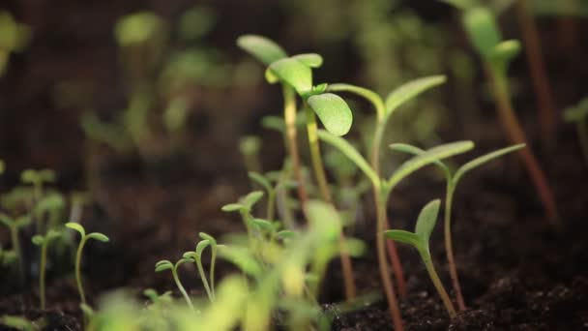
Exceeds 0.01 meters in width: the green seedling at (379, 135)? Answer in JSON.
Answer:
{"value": true}
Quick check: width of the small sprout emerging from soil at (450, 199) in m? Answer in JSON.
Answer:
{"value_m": 0.029}
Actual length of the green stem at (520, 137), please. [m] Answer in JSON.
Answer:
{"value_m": 0.050}
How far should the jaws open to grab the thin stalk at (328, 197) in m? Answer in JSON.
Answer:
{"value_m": 0.002}
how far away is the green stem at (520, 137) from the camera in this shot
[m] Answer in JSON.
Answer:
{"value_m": 0.259}
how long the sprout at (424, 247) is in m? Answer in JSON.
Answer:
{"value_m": 0.025}
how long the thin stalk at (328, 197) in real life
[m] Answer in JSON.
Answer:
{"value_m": 0.048}
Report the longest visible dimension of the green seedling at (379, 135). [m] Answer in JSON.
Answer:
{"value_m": 0.048}
